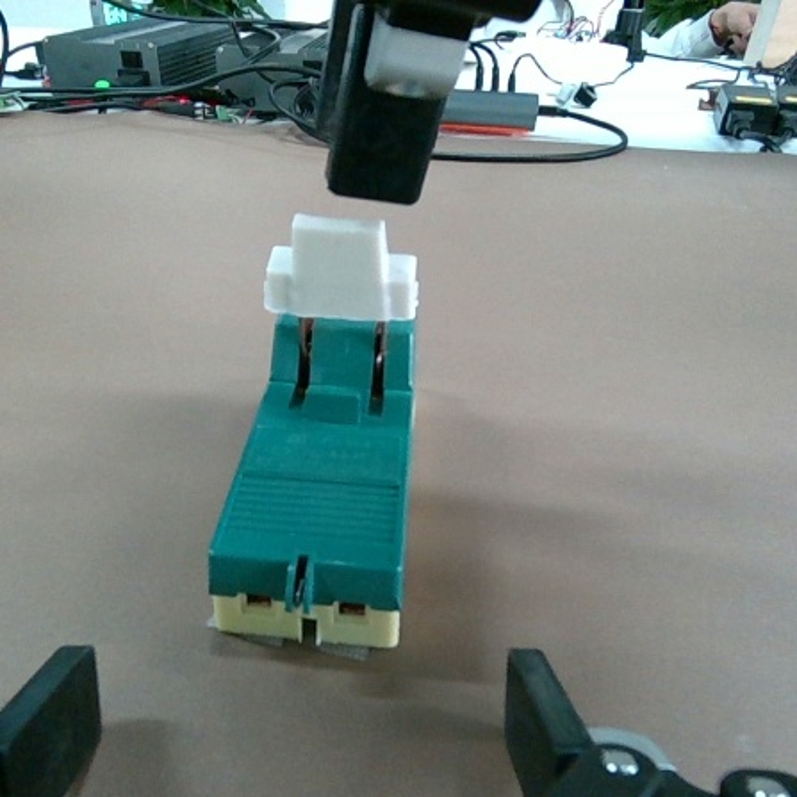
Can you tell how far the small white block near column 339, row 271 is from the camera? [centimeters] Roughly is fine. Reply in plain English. In camera coordinates, the small white block near column 339, row 271 has a depth of 18 centimeters.
